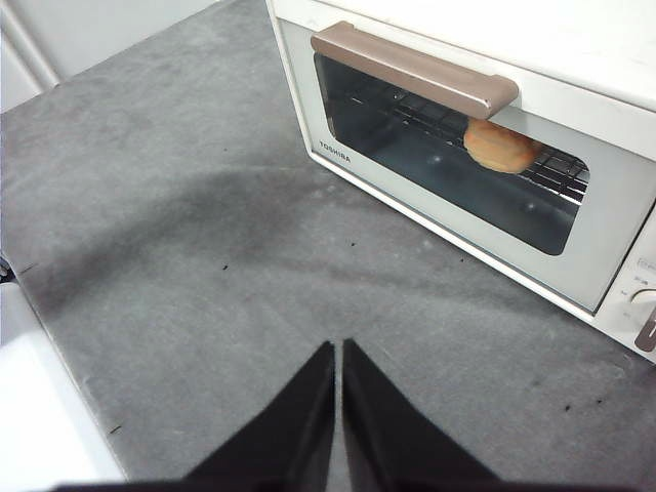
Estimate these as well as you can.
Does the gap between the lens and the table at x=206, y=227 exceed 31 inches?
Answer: no
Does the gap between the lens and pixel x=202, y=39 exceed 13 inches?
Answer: yes
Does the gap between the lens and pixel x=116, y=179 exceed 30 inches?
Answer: no
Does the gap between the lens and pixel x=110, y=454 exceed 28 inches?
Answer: no
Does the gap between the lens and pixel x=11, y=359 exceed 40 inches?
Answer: no
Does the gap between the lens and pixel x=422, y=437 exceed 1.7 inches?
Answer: yes
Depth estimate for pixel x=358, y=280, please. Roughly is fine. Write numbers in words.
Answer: sixteen inches
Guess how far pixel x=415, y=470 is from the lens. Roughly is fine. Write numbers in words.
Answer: three inches
